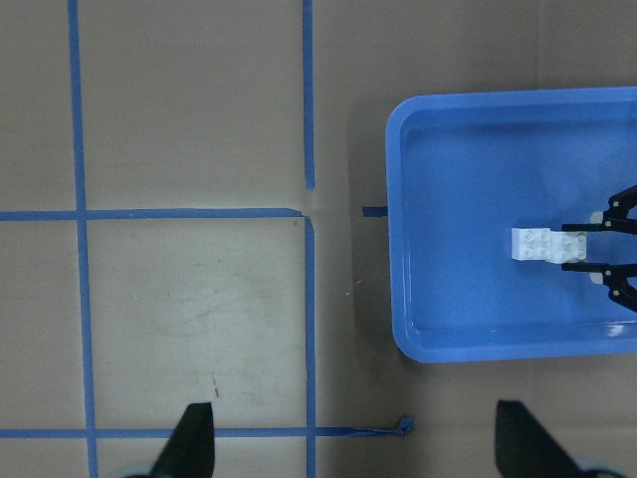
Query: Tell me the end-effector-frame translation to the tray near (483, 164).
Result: 15.5cm right, 10.0cm up, 33.9cm forward
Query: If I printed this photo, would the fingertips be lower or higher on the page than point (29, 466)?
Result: Higher
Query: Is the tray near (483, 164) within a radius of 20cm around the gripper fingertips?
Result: Nope
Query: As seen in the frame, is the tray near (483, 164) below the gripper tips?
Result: Nope
